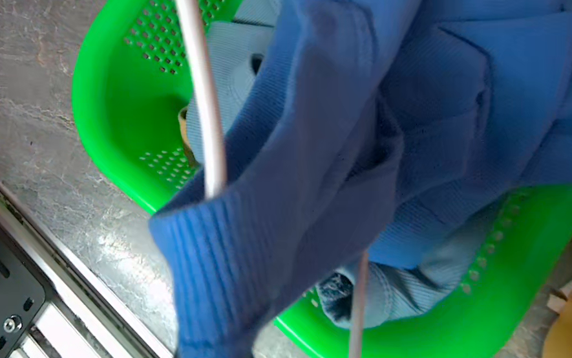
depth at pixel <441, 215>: 214 mm
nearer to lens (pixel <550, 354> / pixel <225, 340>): pixel <225, 340>
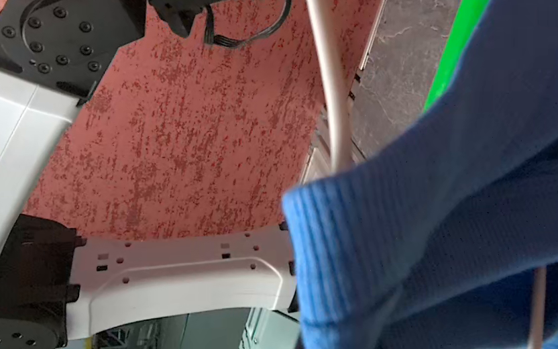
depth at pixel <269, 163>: 822 mm
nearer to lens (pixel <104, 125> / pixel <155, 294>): pixel <155, 294>
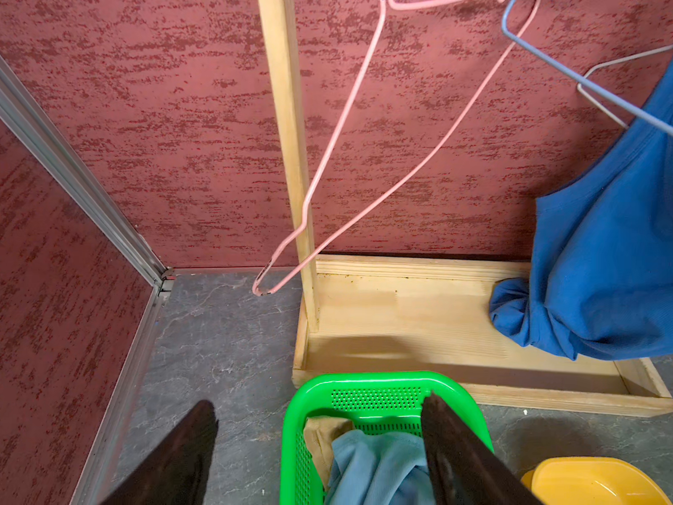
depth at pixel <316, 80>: 351 mm
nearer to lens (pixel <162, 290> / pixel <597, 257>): pixel <597, 257>
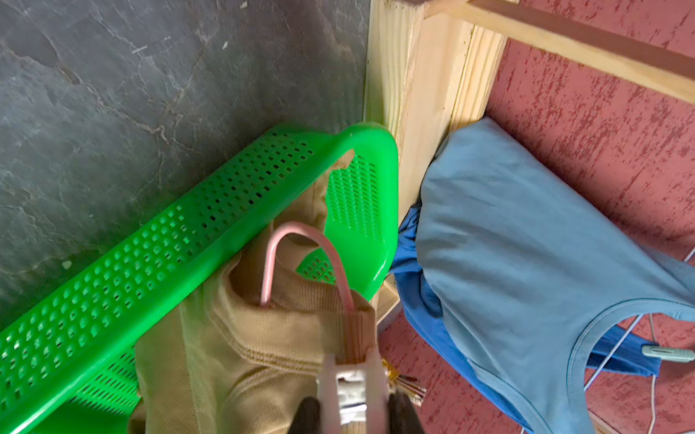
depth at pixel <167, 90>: 244 mm
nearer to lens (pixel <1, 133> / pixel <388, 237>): pixel <1, 133>
